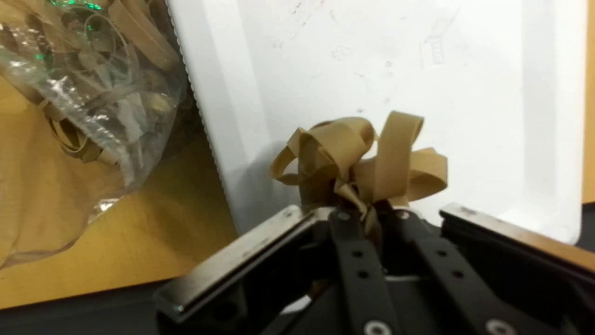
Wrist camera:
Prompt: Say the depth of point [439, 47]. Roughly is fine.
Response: approximately 9in

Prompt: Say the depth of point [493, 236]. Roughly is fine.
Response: approximately 4in

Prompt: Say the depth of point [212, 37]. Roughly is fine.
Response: approximately 9in

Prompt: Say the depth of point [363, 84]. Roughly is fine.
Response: approximately 10in

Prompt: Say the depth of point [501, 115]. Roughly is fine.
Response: approximately 10in

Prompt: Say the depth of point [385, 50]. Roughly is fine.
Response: approximately 9in

